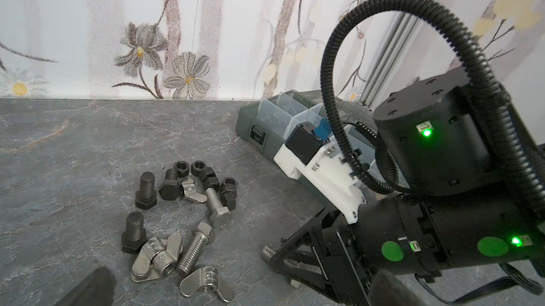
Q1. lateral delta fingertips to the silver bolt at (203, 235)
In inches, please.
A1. 1.5 in to the left, more or less.

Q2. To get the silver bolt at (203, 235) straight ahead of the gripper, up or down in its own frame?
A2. Move down.

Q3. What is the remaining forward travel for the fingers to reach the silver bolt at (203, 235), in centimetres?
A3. That'd be 14.1 cm.

